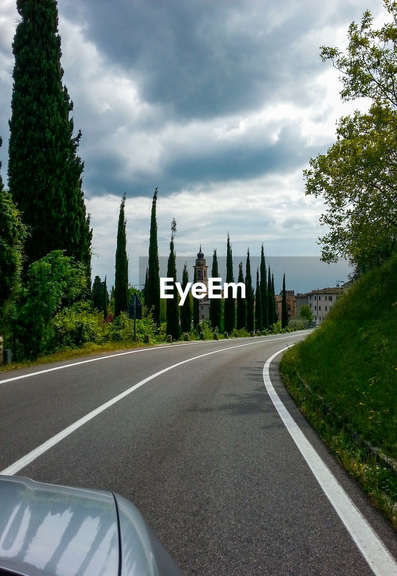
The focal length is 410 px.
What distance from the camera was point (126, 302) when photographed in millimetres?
38625

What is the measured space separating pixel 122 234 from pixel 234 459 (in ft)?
126

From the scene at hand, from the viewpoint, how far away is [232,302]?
64.2m

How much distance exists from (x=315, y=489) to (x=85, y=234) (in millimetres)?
21274

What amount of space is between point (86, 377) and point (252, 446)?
253 inches

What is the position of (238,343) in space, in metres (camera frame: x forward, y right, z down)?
(37.34, 3.62, 5.01)

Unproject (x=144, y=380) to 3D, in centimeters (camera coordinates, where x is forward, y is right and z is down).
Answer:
(1058, -140, 238)

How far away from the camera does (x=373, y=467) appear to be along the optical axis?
15.0ft

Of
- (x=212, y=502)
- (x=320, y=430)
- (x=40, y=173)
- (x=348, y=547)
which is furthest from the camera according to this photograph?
(x=40, y=173)

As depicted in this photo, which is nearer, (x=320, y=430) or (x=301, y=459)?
(x=301, y=459)

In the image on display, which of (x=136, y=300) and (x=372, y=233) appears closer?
(x=372, y=233)

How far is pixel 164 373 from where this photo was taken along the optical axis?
1216cm

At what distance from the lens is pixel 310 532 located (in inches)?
121

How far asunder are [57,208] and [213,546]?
20.5 m

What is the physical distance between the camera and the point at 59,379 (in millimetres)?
10188

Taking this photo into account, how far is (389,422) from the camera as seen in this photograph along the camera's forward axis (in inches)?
227

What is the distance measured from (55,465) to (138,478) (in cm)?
93

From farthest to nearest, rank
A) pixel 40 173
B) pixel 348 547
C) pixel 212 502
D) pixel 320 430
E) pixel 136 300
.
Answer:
pixel 136 300
pixel 40 173
pixel 320 430
pixel 212 502
pixel 348 547

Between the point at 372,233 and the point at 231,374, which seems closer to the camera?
the point at 231,374

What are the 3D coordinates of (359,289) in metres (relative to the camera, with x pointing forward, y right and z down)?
(18.16, 7.13, 0.05)

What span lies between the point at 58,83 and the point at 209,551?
24.2 metres

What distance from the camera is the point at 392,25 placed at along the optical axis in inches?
515

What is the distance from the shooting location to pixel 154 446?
16.9ft
